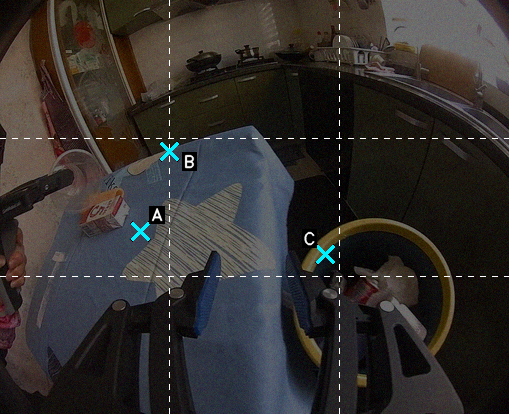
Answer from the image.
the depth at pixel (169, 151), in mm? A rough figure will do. Around 410 mm.
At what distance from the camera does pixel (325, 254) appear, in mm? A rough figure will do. Around 250 mm.
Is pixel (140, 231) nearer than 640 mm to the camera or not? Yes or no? Yes.
